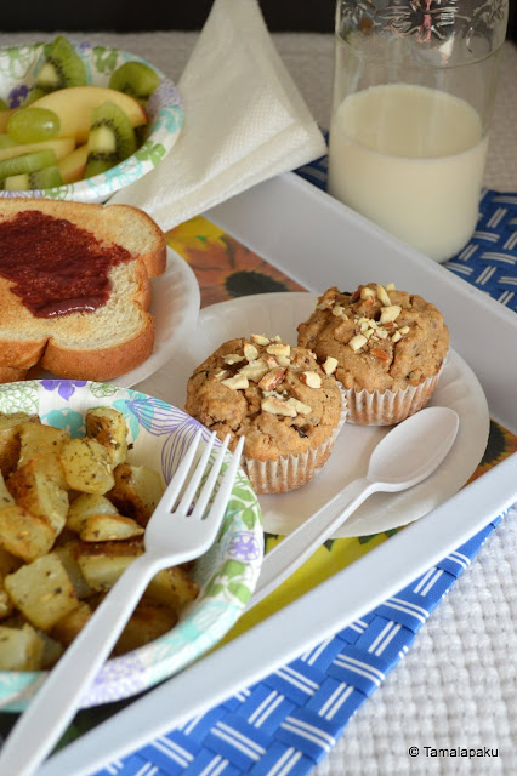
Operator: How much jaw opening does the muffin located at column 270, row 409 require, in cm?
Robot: 6.8cm
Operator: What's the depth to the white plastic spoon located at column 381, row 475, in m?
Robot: 0.606m
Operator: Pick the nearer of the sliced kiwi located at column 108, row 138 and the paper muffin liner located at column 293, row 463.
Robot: the paper muffin liner
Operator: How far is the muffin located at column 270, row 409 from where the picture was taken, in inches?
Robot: 23.4in
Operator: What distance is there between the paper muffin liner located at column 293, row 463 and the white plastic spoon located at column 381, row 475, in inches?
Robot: 1.6in
